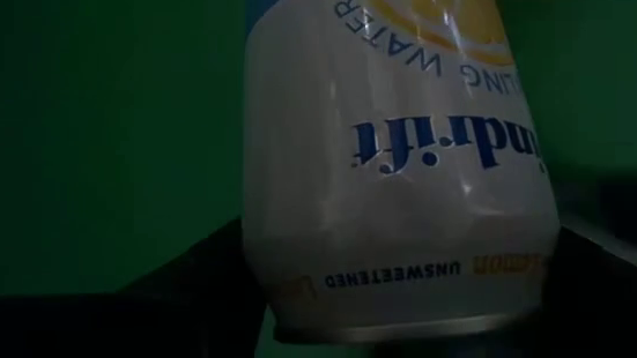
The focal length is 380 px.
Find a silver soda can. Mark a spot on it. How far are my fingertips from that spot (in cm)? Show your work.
Where the fingertips would meet: at (377, 216), depth ≈ 10.9 cm
Silver soda can: at (400, 219), depth ≈ 6.3 cm
Forward = object depth − fingertip depth = 6.3 − 10.9 = -4.6 cm
Right of the fingertips ≈ 0.0 cm
Down from the fingertips ≈ -0.7 cm
Distance = √(forward² + right² + down²) = √((-4.6)² + 0.0² + (-0.7)²) = 4.7 cm
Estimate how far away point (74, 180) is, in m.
0.234
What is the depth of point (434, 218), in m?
0.063
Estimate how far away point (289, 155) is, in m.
0.072
